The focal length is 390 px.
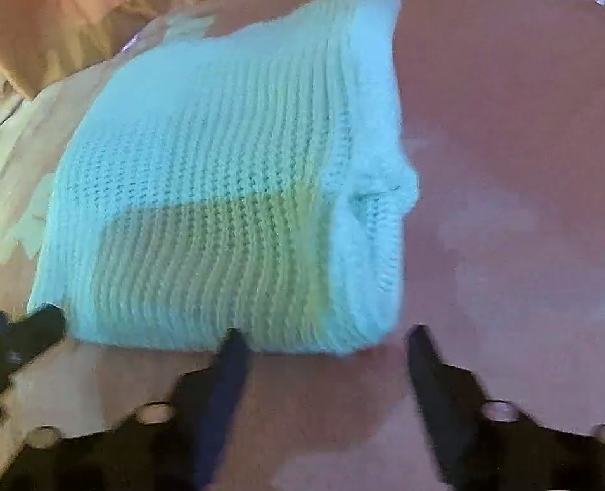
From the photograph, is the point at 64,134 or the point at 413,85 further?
the point at 64,134

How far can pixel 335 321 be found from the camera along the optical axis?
135 millimetres

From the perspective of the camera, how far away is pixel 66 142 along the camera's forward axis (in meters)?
0.352

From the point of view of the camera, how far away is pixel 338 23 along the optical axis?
6.89 inches

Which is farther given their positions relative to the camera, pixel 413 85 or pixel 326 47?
pixel 413 85

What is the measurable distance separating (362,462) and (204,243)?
112 millimetres

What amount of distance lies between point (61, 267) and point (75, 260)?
1.3 centimetres

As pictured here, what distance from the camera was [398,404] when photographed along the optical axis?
0.490ft

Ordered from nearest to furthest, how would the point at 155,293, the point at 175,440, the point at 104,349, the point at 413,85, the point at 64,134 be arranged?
the point at 175,440, the point at 155,293, the point at 104,349, the point at 413,85, the point at 64,134

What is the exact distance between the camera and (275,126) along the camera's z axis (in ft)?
0.521

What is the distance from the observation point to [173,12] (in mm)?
432

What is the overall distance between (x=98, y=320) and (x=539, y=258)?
215 millimetres

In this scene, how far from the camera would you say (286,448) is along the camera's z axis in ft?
0.503

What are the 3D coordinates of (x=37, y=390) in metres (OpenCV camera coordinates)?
(-0.169, 0.092, 0.194)

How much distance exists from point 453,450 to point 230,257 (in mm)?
109

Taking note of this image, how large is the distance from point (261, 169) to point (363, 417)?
0.110m

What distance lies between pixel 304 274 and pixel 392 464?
86mm

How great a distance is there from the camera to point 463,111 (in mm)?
213

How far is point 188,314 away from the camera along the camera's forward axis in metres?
0.157

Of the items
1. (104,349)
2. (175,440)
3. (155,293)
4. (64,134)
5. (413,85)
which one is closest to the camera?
(175,440)

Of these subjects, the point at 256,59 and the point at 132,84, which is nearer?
the point at 256,59

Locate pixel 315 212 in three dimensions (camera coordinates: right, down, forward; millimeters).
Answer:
(4, -12, 140)

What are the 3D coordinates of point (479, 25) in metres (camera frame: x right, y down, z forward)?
(0.142, -0.178, 0.257)
